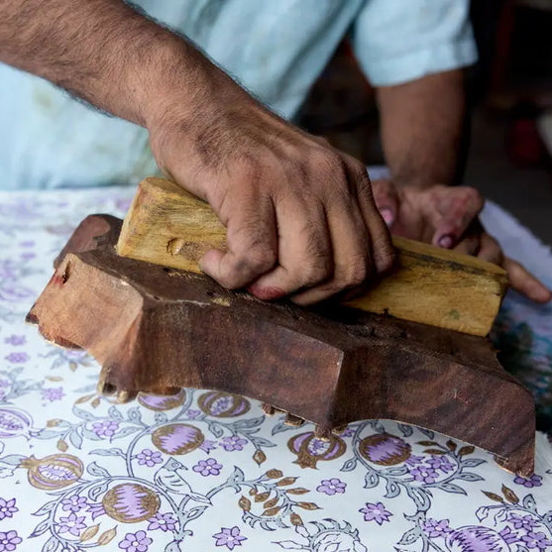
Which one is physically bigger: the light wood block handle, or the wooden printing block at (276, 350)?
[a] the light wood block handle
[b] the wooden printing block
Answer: [b] the wooden printing block
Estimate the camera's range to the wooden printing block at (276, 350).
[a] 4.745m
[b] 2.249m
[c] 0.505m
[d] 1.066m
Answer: [c] 0.505m
